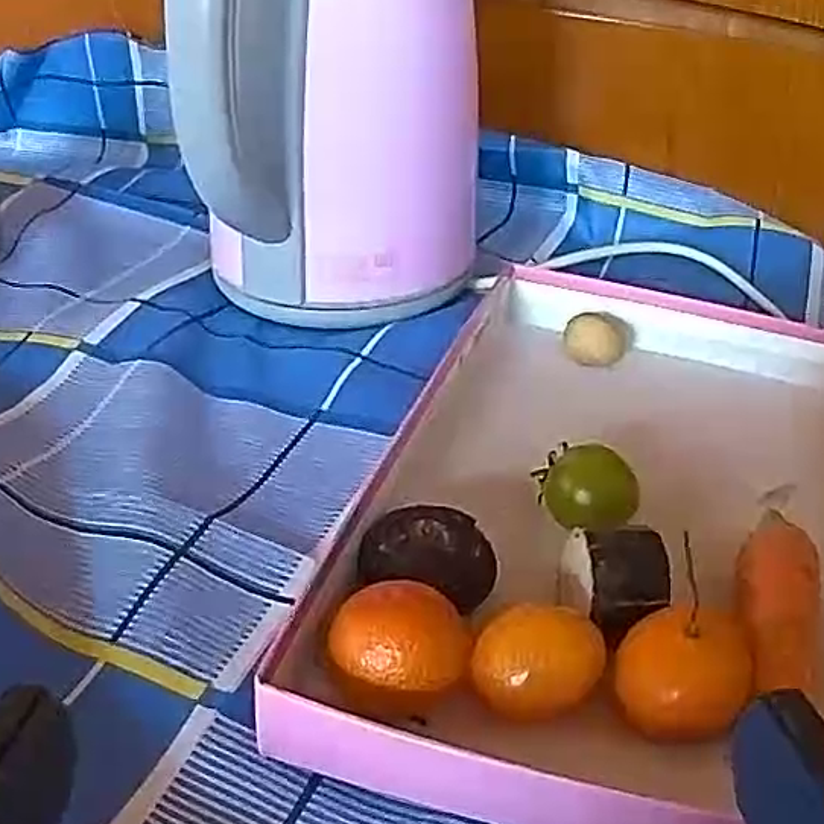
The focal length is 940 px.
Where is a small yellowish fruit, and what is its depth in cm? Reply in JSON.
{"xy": [593, 336], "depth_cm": 42.7}
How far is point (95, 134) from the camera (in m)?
0.684
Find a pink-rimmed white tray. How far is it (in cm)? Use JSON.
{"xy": [713, 365], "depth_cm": 44.1}
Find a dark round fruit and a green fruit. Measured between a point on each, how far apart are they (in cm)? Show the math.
Dark round fruit: pixel (429, 558), depth ≈ 28.2 cm
Green fruit: pixel (593, 484), depth ≈ 31.8 cm
Gap in the image plane ≈ 6.1 cm
Depth gap = 31.8 - 28.2 = 3.6 cm
Straight-line distance = √(gap in the image plane² + depth gap²) = √(6.1² + 3.6²) = 7.1 cm
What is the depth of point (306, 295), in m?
0.444
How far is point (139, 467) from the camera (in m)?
0.346
